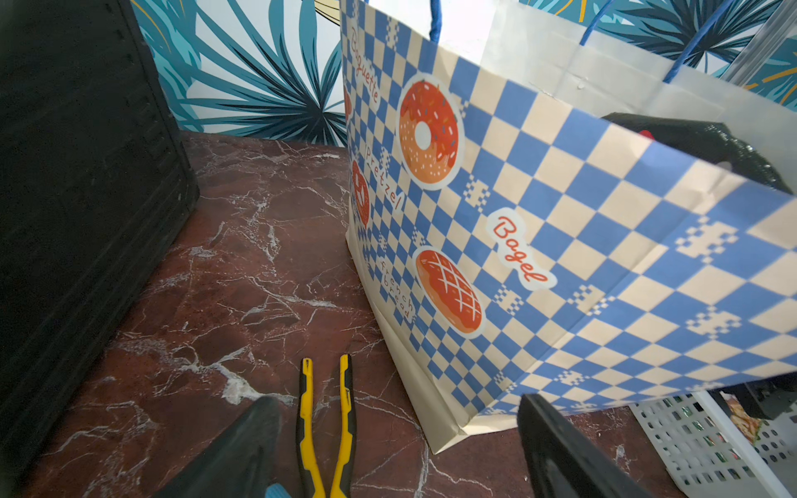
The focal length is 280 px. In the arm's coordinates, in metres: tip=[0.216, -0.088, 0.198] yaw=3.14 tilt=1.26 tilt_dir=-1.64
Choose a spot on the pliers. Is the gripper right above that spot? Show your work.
Pliers: at (305, 452)
Spot straight below the gripper: (350, 484)
Error right in the picture ~ -0.040 m
Error up in the picture ~ 0.019 m
Picture right, in the arm's axes = (cos(yaw), sin(yaw)) = (cos(3.14), sin(3.14)) = (-1.000, 0.002)
Picture up, in the arm's axes = (-sin(yaw), cos(yaw)) = (-0.002, -1.000)
Move = error right * picture right + error up * picture up = -0.040 * (-1.000, 0.002) + 0.019 * (-0.002, -1.000) = (0.040, -0.019) m
New position = tip + move = (0.216, -0.088) + (0.040, -0.019) = (0.256, -0.107) m
Distance to move = sqrt(0.040**2 + (-0.019)**2) = 0.044 m
Lined up (within 0.02 m)? 0.044 >= 0.02, so no
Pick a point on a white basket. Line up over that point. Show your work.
White basket: at (715, 464)
Spot straight below the gripper: (350, 484)
Error right in the picture ~ 0.303 m
Error up in the picture ~ 0.012 m
Picture right, in the arm's axes = (cos(yaw), sin(yaw)) = (cos(3.14), sin(3.14)) = (-1.000, 0.002)
Picture up, in the arm's axes = (-sin(yaw), cos(yaw)) = (-0.002, -1.000)
Move = error right * picture right + error up * picture up = 0.303 * (-1.000, 0.002) + 0.012 * (-0.002, -1.000) = (-0.303, -0.011) m
New position = tip + move = (0.216, -0.088) + (-0.303, -0.011) = (-0.087, -0.099) m
Distance to move = sqrt((-0.303)**2 + (-0.011)**2) = 0.303 m
Lined up before moving (within 0.02 m)? 0.303 >= 0.02, so no
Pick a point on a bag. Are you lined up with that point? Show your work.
Bag: at (577, 267)
Spot straight below the gripper: (350, 484)
Error right in the picture ~ 0.062 m
Error up in the picture ~ 0.039 m
Picture right, in the arm's axes = (cos(yaw), sin(yaw)) = (cos(3.14), sin(3.14)) = (-1.000, 0.002)
Picture up, in the arm's axes = (-sin(yaw), cos(yaw)) = (-0.002, -1.000)
Move = error right * picture right + error up * picture up = 0.062 * (-1.000, 0.002) + 0.039 * (-0.002, -1.000) = (-0.062, -0.039) m
New position = tip + move = (0.216, -0.088) + (-0.062, -0.039) = (0.154, -0.127) m
Distance to move = sqrt((-0.062)**2 + (-0.039)**2) = 0.073 m
Lined up (within 0.02 m)? 0.073 >= 0.02, so no
